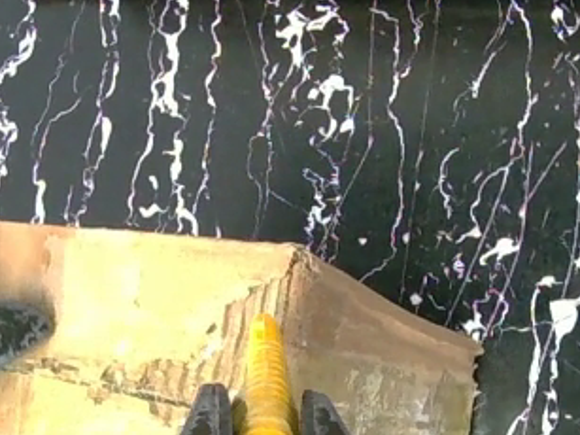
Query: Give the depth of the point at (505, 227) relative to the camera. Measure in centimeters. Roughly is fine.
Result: 41
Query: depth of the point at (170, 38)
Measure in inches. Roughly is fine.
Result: 22
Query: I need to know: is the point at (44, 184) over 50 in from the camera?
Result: No.
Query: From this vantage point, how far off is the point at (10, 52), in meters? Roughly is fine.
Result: 0.63
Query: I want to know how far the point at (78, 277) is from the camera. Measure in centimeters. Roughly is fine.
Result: 25
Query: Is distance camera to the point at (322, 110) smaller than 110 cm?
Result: Yes.
